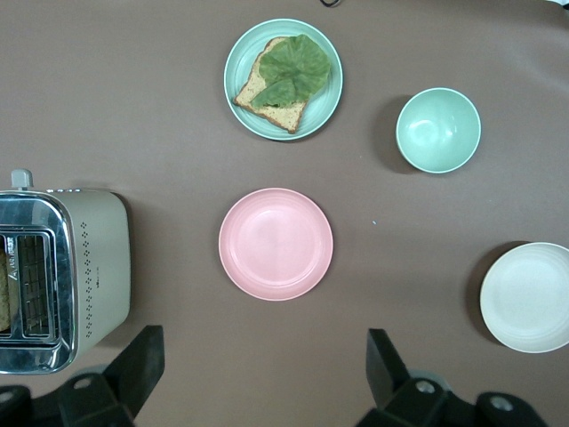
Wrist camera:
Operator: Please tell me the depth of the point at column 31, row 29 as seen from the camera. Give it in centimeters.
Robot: About 60.0 cm
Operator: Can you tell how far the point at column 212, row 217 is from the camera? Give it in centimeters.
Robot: About 62.2 cm
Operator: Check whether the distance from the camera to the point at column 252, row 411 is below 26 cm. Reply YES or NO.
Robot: NO
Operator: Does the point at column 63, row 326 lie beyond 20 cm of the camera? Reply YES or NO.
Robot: YES
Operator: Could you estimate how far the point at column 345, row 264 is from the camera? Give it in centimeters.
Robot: About 62.4 cm
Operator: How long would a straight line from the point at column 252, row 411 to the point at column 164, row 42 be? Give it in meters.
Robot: About 0.692 m
